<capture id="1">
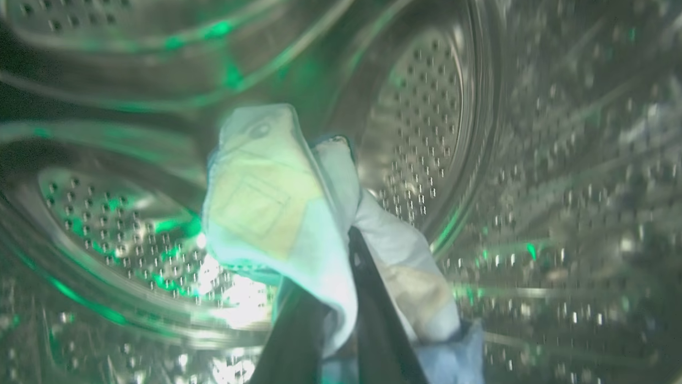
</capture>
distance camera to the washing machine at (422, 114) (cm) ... 31
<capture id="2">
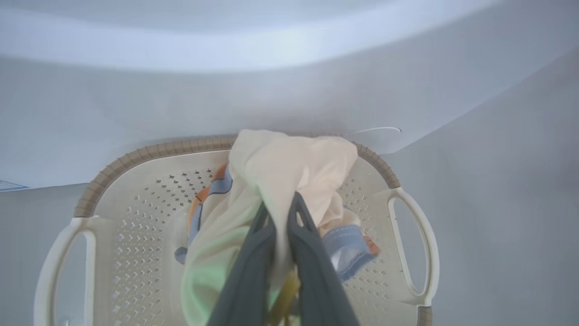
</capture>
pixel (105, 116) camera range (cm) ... 18
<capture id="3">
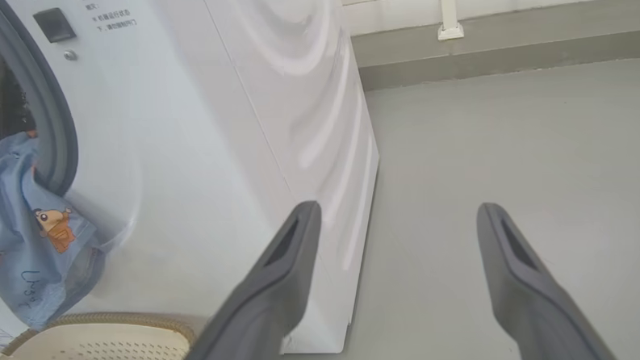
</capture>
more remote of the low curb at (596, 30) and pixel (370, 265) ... low curb at (596, 30)
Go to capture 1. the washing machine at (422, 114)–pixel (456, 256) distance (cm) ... 18
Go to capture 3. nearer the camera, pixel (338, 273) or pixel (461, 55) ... pixel (338, 273)
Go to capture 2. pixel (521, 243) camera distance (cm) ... 41
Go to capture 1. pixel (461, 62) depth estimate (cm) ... 30
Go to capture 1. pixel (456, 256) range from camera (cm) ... 33
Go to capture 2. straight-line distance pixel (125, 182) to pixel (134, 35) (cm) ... 14
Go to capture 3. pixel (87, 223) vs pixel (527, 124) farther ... pixel (527, 124)
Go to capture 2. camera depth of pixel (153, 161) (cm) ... 22
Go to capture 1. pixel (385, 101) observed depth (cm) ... 30
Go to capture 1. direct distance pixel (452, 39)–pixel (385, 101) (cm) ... 9
